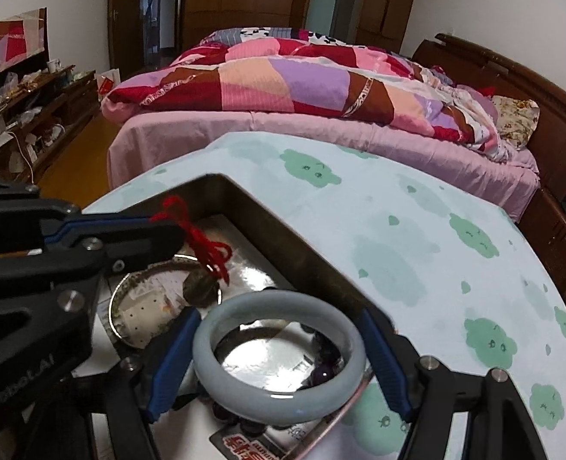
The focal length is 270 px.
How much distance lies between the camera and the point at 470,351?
146 mm

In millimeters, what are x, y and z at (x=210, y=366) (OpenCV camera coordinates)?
(-27, 51, 88)

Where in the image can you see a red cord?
(200, 236)

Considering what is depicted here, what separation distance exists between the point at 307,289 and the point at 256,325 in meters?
0.037

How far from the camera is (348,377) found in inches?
3.44

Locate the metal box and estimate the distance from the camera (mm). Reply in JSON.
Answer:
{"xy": [299, 249], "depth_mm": 144}

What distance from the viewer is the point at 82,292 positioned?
52 millimetres

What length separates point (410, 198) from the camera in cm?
25.3

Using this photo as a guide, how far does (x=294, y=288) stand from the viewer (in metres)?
0.164

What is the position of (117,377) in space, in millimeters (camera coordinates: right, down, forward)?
(-51, 45, 60)

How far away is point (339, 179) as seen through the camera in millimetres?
255

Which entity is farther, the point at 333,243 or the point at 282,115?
the point at 282,115

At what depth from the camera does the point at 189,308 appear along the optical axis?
109 mm

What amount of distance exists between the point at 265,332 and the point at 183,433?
7.5 centimetres

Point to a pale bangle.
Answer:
(277, 400)

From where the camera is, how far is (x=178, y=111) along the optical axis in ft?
2.163

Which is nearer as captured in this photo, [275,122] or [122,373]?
[122,373]

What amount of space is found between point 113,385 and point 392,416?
14.5 cm

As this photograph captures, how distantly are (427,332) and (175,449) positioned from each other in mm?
174

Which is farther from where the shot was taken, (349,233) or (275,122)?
(275,122)
